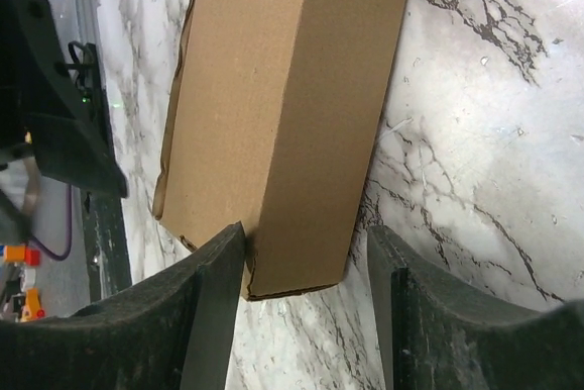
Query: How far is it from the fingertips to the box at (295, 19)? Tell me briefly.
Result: 76 mm, roughly.
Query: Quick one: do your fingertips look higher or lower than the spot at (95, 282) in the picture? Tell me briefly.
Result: The fingertips are higher in the picture.
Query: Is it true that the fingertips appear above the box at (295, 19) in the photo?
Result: No.
